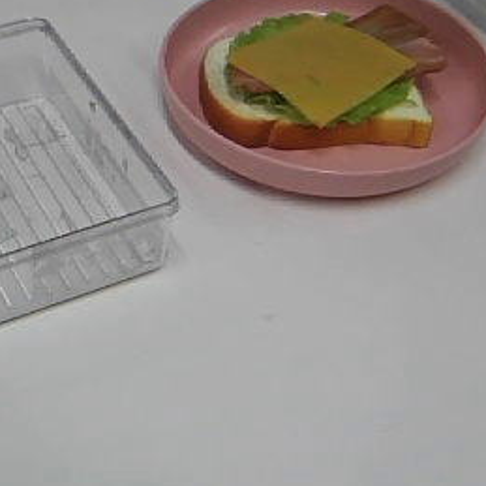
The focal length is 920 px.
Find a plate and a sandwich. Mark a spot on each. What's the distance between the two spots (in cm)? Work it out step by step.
Plate: pixel (460, 94), depth ≈ 58.6 cm
Sandwich: pixel (306, 77), depth ≈ 55.9 cm
Offset in the image plane ≈ 10.1 cm
Depth offset = 58.6 - 55.9 = 2.7 cm
Distance = √(offset in the image plane² + depth offset²) = √(10.1² + 2.7²) = 10.5 cm
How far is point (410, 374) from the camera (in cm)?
45.9
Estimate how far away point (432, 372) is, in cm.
46.0
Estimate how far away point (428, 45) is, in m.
0.589
